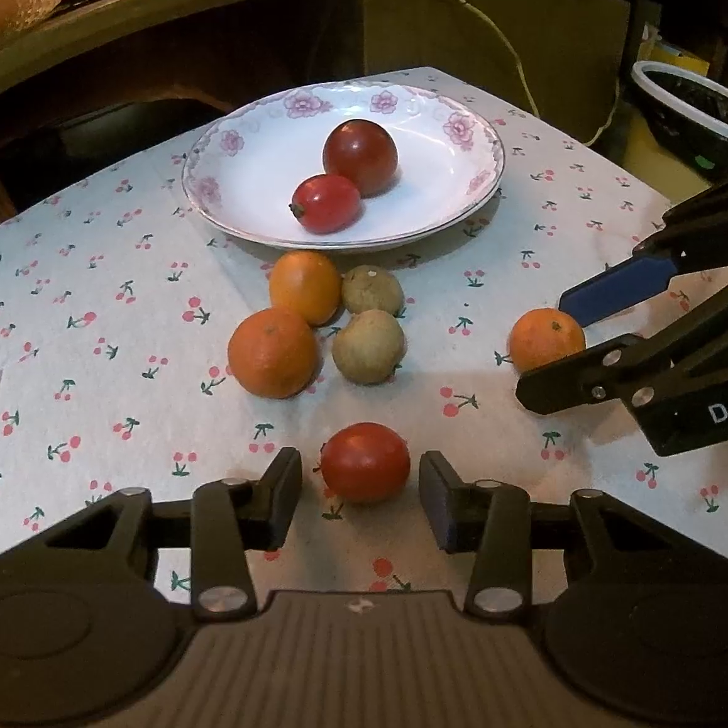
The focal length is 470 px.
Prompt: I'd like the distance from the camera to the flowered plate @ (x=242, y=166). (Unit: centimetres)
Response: 27.2 cm

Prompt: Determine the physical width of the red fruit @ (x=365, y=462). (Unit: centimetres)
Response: 2.9 cm

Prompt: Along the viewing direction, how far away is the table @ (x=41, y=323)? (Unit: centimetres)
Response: 21.8 cm

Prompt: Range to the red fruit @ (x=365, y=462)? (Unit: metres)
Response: 0.144 m

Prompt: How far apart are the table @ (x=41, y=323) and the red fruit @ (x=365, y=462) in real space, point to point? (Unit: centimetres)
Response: 20.0 cm

